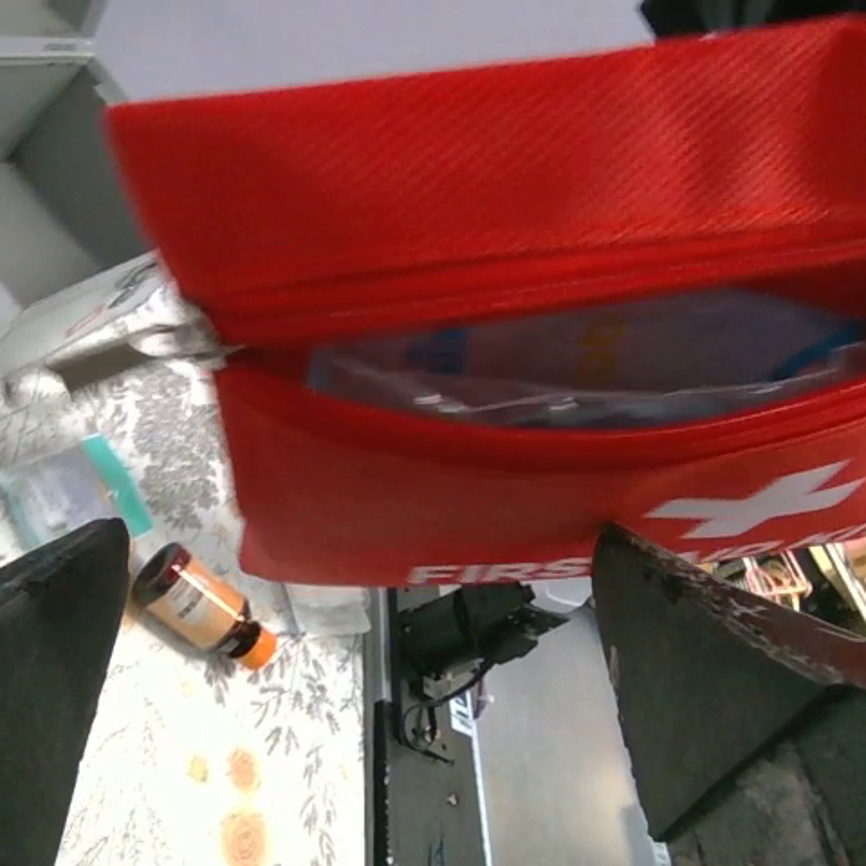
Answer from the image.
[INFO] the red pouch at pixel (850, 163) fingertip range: 0.099 meters.
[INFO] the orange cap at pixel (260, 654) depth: 0.521 meters.
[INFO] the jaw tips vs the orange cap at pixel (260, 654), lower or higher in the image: Higher.
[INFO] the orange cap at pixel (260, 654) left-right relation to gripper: Left.
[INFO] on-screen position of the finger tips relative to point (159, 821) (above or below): Above.
